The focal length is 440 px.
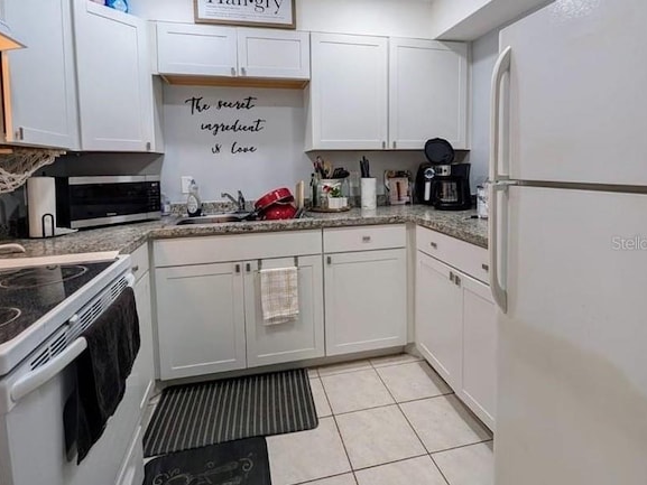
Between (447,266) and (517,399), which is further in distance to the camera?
(447,266)

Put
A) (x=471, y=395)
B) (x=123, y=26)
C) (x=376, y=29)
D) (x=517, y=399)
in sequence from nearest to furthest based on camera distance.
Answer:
1. (x=517, y=399)
2. (x=471, y=395)
3. (x=123, y=26)
4. (x=376, y=29)

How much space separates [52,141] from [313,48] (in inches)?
62.1

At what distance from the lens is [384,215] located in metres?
2.64

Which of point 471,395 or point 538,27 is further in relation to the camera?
point 471,395

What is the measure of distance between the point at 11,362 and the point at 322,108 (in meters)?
2.33

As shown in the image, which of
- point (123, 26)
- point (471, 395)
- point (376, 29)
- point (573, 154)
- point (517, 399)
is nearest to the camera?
point (573, 154)

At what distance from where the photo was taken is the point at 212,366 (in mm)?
2447

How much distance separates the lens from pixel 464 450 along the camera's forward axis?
6.13ft

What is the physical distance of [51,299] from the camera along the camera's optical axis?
1059 millimetres

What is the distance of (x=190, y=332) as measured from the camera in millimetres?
2396

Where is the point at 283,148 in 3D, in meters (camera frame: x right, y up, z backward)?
(-0.28, 0.66, -3.05)

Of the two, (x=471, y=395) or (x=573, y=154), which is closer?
(x=573, y=154)

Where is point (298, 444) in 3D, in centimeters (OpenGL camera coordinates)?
(-11, -90, -195)

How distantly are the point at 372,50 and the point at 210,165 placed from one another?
130cm

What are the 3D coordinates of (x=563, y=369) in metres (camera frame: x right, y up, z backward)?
(0.61, -0.32, -1.09)

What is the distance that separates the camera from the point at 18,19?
164cm

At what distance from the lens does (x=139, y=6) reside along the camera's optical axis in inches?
102

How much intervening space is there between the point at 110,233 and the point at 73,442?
52.2 inches

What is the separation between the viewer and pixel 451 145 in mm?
3015

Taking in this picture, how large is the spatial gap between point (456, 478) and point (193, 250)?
1632mm

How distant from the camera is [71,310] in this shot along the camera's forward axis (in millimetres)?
1034

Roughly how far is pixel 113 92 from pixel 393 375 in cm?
220
